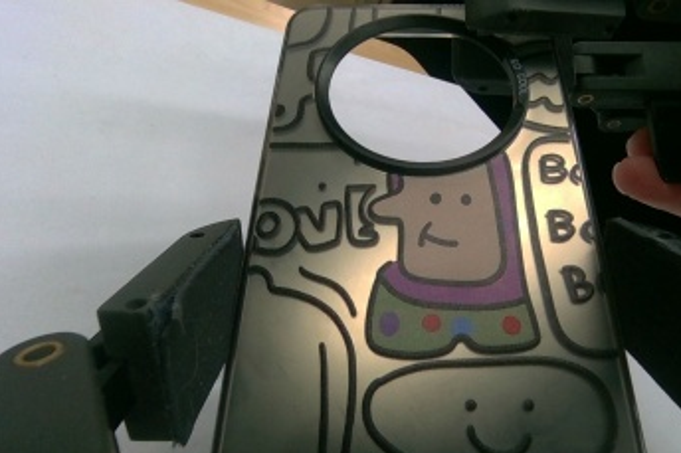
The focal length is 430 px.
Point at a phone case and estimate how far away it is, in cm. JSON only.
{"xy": [426, 361], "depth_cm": 8.0}
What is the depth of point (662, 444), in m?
0.250
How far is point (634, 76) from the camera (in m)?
0.155
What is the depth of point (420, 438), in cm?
7.5
